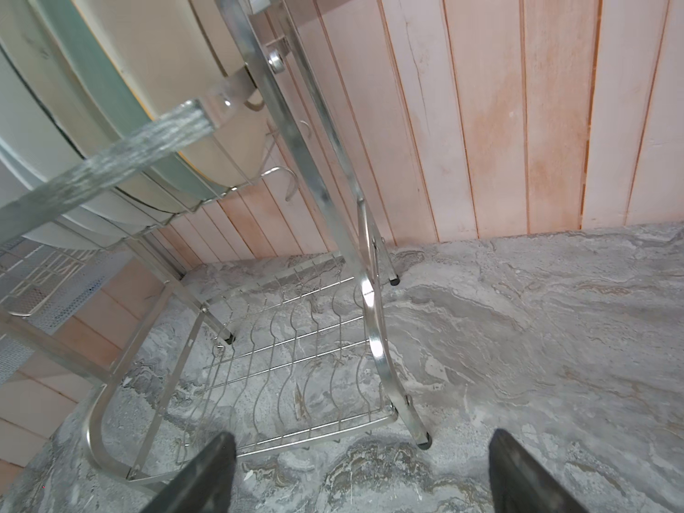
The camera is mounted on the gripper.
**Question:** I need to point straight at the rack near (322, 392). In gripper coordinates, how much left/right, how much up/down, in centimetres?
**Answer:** 5.9 centimeters to the left and 23.4 centimeters down

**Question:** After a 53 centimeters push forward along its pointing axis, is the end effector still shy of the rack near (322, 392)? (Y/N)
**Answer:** N

